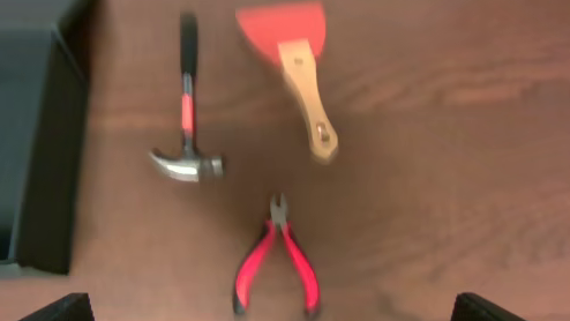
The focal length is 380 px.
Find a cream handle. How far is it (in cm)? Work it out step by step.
Pixel: (297, 54)
Endpoints: (292, 41), (327, 162)
Span in pixels = √((327 - 292)² + (162 - 41)²) = 126 px
Real span ≈ 13.2 cm
Depth = focal length × real span / span in pixels = 380 × 13.2 / 126 = 39.8 cm
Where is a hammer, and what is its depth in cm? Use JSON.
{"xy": [188, 169], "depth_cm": 33.3}
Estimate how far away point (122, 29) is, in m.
0.385
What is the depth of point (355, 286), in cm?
32.7
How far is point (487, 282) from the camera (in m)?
0.343
